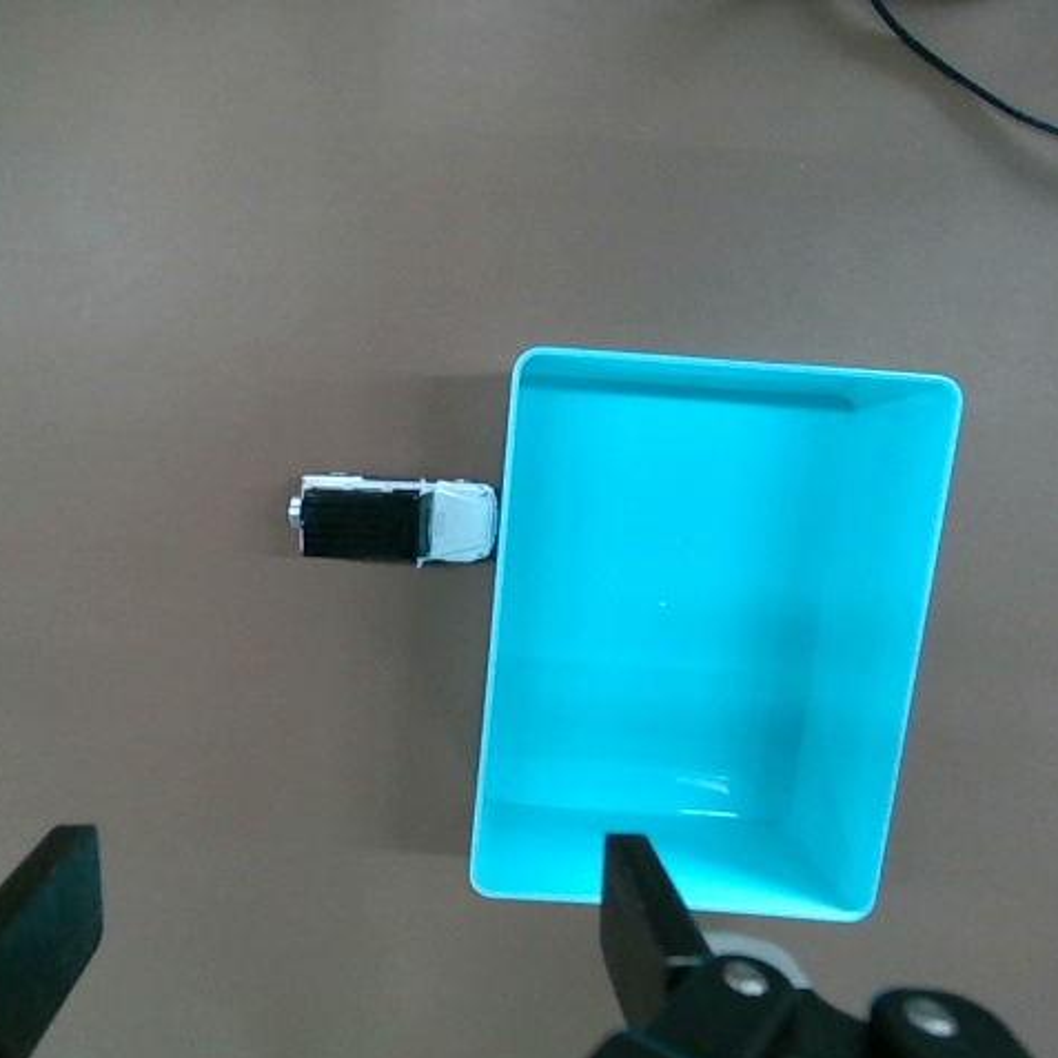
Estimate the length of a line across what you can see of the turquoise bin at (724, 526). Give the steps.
Real span ≈ 25.3 cm
Edges: (493, 617), (920, 654)
Span in pixels = √((920 - 493)² + (654 - 617)²) = 429 px
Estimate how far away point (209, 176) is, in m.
0.536
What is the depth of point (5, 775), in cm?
60.8
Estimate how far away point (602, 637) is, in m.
0.584
